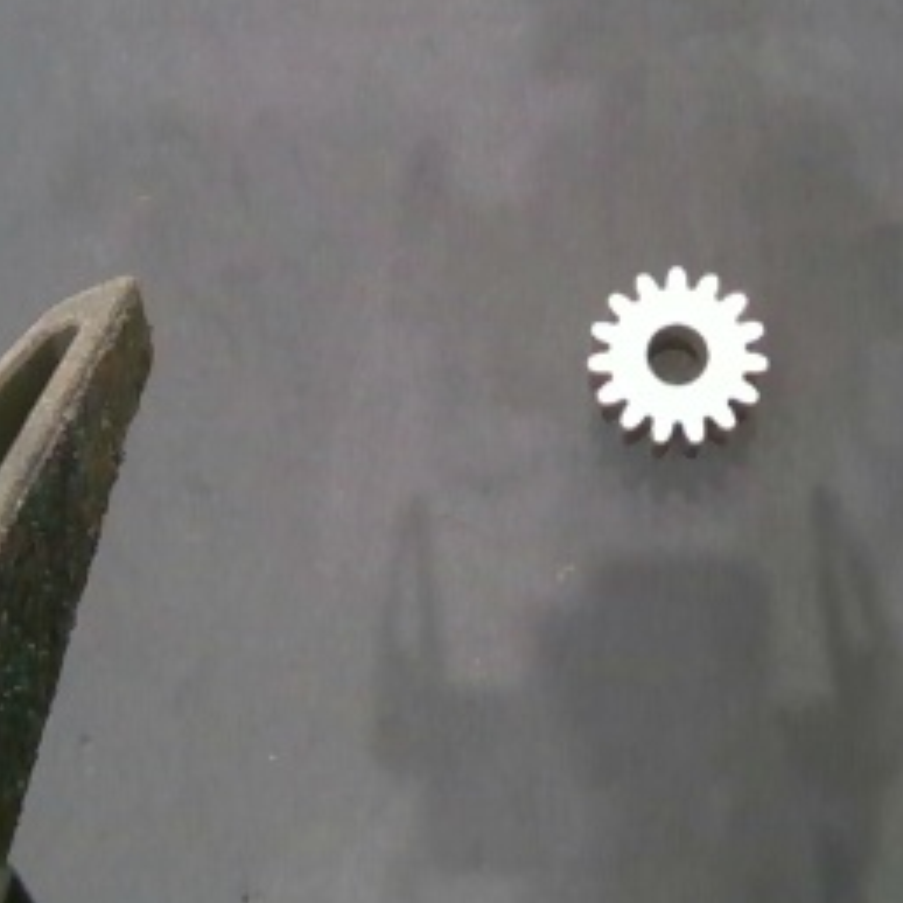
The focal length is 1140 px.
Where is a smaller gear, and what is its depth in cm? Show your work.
Location: (680, 362)
Endpoints: (611, 298), (740, 411)
Size in pixels = √((740 - 611)² + (411 - 298)²) = 171 px
Real size ≈ 4.1 cm
Depth = focal length · real size / size in pixels = 1140 · 4.1 / 171 = 27.3 cm
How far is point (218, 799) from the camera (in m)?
0.288
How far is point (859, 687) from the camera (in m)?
0.276
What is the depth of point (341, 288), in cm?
30.6
